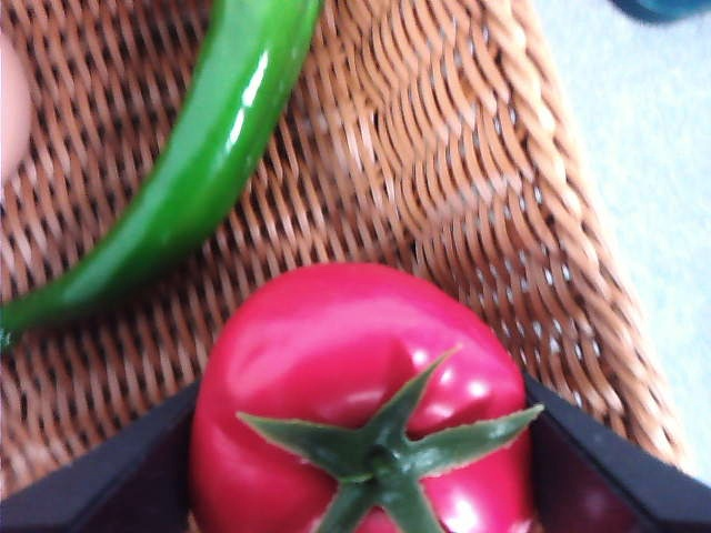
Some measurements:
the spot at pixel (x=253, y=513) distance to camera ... 9 centimetres
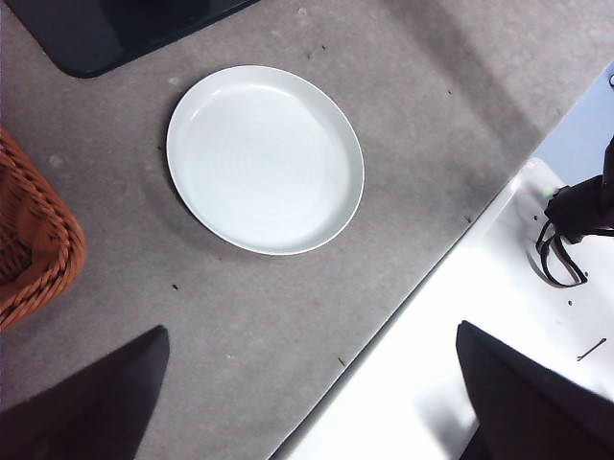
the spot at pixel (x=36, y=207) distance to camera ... 28 centimetres
